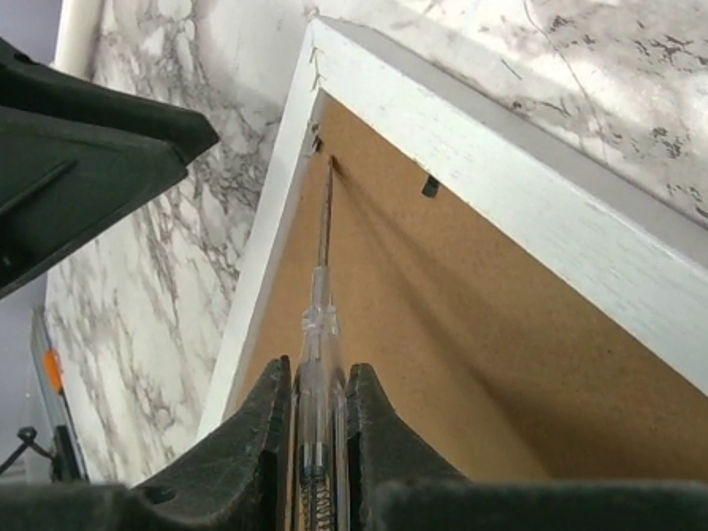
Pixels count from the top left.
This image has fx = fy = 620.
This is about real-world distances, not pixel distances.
> I'm wondering how far the spot at [3, 359] is from the spot at [327, 111].
79.2 centimetres
> Is the separation between the spot at [327, 111] and the camera under 10 centimetres?
no
> What's the depth of the spot at [230, 246] in this frame?
31.6 centimetres
> If I'm looking through this camera, how far away is the spot at [700, 378]?
10.4 centimetres
> Which one is more in the foreground, the spot at [556, 278] or the spot at [501, 48]?
the spot at [556, 278]
